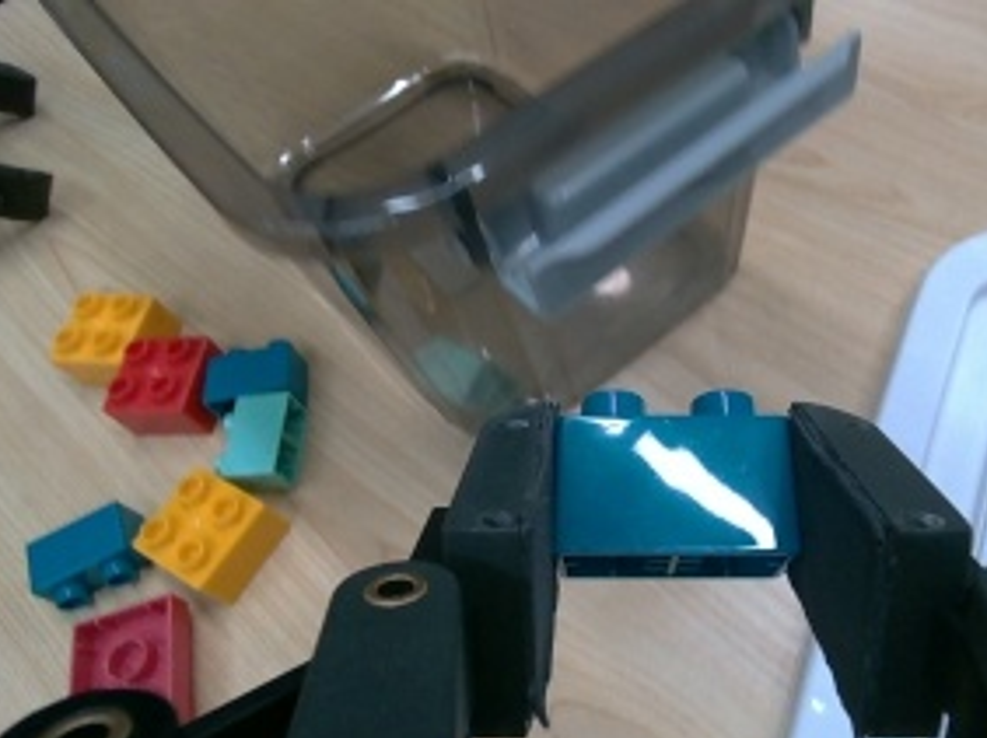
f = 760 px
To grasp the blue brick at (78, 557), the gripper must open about 2.3 centimetres.
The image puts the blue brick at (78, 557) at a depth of 24.1 centimetres.
